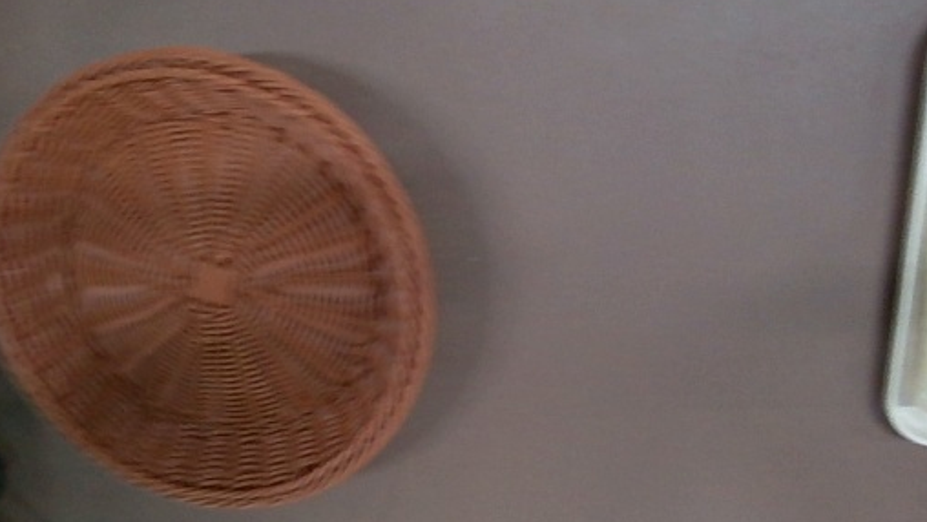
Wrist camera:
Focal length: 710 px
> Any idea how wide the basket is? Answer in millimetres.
Around 292 mm, I'd say.
